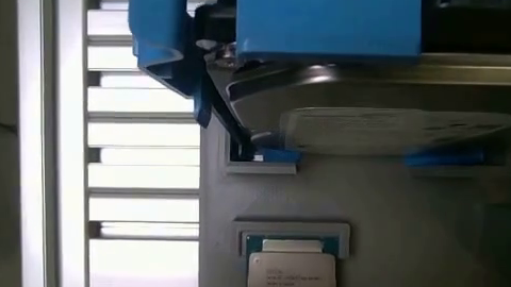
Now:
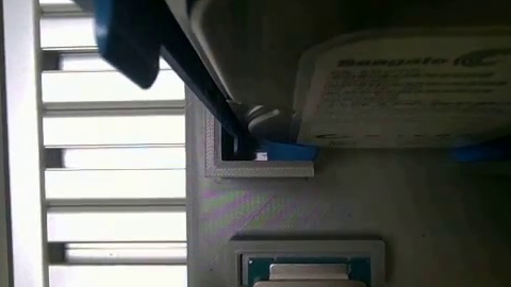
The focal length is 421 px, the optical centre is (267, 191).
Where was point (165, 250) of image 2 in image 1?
[182, 229]
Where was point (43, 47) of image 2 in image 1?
[89, 68]
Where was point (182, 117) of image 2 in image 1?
[198, 126]
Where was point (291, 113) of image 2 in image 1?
[278, 134]
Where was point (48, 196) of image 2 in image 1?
[90, 185]
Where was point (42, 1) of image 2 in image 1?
[89, 33]
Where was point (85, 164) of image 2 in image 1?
[120, 160]
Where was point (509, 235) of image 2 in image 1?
[446, 221]
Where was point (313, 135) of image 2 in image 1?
[295, 145]
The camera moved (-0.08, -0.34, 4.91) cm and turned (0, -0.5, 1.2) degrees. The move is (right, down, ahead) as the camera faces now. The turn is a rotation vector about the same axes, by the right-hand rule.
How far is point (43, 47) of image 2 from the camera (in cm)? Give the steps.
In image 1: (89, 68)
Lens distortion: small
Corrected for the turn = (89, 68) rotated by (0, 0.5, -1.2) degrees = (91, 72)
Disparity in x = 91 - 43 = 48 px
Pixels from centre = 91 - 267 = -176 px
Depth = (focal length · move right - pixels from centre · move ahead) / disparity = (421 · (-0.08) - (-176) · 4.91) / 48 = (-33.68 - (-864.16)) / 48 = 830.48 / 48 = 17.3 cm
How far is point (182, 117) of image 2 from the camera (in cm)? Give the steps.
In image 1: (198, 126)
Lens distortion: small
Corrected for the turn = (198, 126) rotated by (0, 0.5, -1.2) degrees = (200, 128)
Disparity in x = 200 - 182 = 18 px
Pixels from centre = 200 - 267 = -67 px
Depth = (focal length · move right - pixels from centre · move ahead) / disparity = (421 · (-0.08) - (-67) · 4.91) / 18 = (-33.68 - (-328.97)) / 18 = 295.29 / 18 = 16.4 cm
